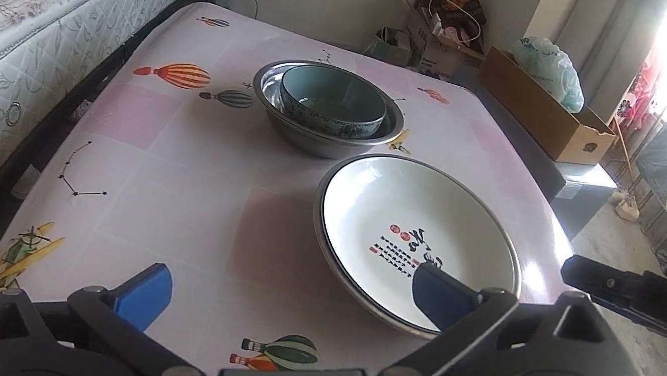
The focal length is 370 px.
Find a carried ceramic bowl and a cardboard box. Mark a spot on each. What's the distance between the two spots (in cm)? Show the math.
Carried ceramic bowl: pixel (331, 101), depth ≈ 41.9 cm
Cardboard box: pixel (579, 137), depth ≈ 72.1 cm
Gap across the image ≈ 66.5 cm
Depth gap = 72.1 - 41.9 = 30.2 cm
Straight-line distance = √(gap across the image² + depth gap²) = √(66.5² + 30.2²) = 73.0 cm
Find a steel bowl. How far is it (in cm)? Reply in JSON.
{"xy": [326, 146], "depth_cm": 36.1}
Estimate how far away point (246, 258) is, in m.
0.279
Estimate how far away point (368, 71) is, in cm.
61.4
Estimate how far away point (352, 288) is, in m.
0.238
